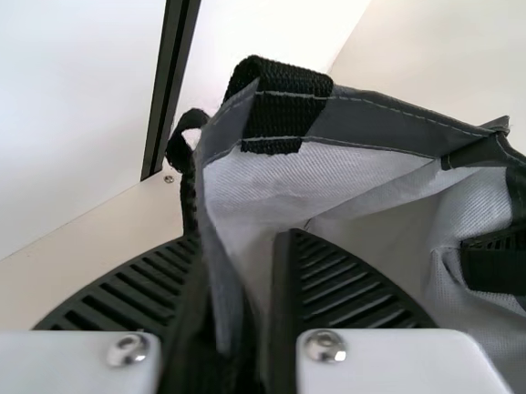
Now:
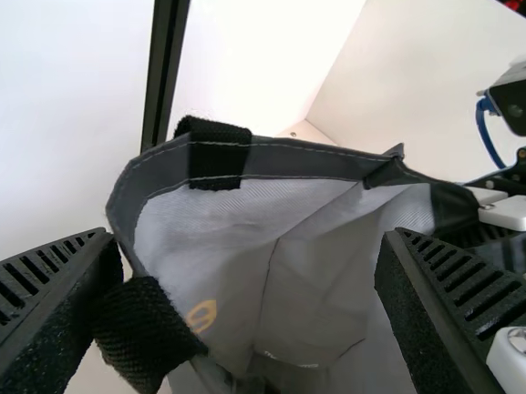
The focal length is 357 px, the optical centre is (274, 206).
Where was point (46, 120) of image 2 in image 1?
[41, 63]
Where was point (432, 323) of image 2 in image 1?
on the gripper
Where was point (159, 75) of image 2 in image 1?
[173, 19]
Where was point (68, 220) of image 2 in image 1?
[67, 182]
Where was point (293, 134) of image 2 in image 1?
hidden
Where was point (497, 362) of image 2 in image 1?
on the gripper
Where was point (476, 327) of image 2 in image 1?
on the gripper
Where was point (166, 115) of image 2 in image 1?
[178, 67]
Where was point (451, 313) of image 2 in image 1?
on the gripper
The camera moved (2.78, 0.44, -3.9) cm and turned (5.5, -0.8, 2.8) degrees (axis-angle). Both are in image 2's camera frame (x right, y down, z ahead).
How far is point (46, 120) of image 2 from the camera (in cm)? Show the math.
Same point in image 1: (41, 63)
Lens distortion: small
Corrected for the turn = (41, 63) rotated by (-5.5, 0.8, -2.8) degrees = (50, 113)
Shift in y = 113 - 120 = -7 px, too small to triangulate
Depth: about 30.4 cm
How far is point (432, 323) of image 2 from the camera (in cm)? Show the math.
Same point in image 1: it moves with the camera, so can't triangulate
Depth: about 7.7 cm
